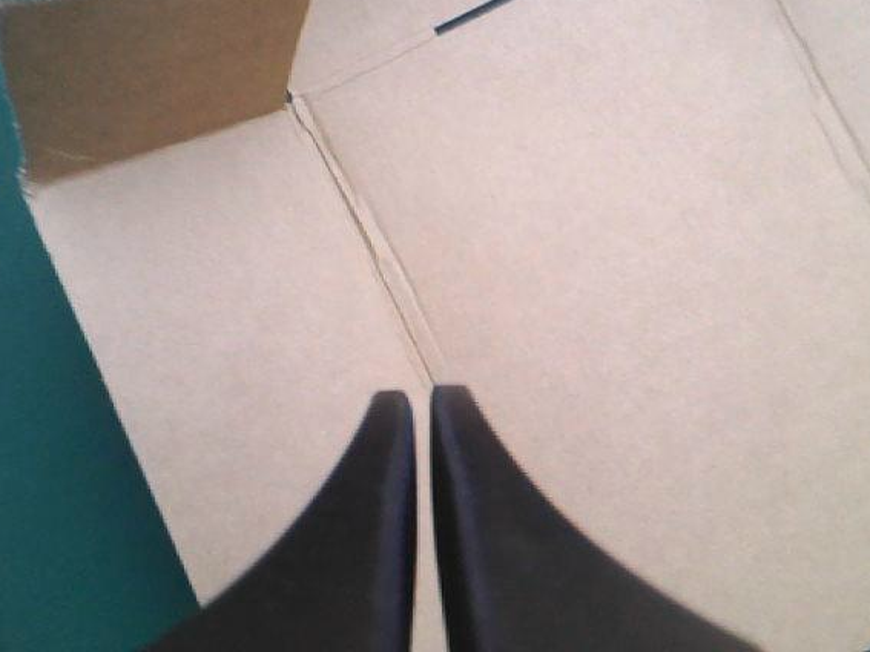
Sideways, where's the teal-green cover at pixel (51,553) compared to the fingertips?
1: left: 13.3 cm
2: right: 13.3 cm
1

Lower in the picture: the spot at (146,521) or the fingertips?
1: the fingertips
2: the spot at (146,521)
2

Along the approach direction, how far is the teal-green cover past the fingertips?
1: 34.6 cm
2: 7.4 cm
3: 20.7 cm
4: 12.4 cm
4

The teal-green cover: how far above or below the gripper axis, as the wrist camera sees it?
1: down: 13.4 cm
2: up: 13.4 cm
1

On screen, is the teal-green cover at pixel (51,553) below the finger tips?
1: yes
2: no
1

